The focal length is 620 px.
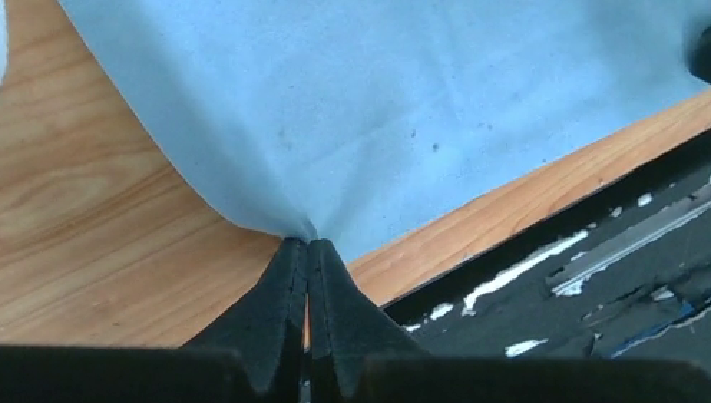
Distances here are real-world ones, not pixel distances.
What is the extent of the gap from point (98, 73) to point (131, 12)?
0.045ft

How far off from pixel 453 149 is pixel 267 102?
4.9 cm

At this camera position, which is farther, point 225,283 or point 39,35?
point 225,283

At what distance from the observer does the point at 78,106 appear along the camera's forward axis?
0.115 meters

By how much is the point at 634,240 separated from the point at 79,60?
17.2cm

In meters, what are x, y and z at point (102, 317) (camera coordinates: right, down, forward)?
(-0.060, 0.027, 0.143)

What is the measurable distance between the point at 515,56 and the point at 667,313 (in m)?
0.133

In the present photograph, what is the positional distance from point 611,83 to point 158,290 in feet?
0.401

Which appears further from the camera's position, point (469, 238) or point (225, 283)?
point (469, 238)

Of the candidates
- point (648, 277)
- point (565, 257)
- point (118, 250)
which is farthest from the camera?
point (648, 277)

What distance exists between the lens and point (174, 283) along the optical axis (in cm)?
14.5

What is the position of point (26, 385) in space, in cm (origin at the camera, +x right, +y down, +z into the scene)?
(-1.7, 1.0, 3.2)

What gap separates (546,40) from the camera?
14.5 cm

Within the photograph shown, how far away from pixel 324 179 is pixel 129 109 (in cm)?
4.6

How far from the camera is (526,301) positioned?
19.9 centimetres

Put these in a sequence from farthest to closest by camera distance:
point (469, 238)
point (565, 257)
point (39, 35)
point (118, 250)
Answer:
point (565, 257) > point (469, 238) > point (118, 250) > point (39, 35)

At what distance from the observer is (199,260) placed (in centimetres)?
14.4

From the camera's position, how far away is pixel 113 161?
123 mm

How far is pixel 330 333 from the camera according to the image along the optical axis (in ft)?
0.289

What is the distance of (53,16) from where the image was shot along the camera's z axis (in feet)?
0.343

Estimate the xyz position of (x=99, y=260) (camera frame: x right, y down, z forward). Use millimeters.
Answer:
(-57, 13, 134)

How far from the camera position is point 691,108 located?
0.179 m

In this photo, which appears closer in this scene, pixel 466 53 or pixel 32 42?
pixel 32 42
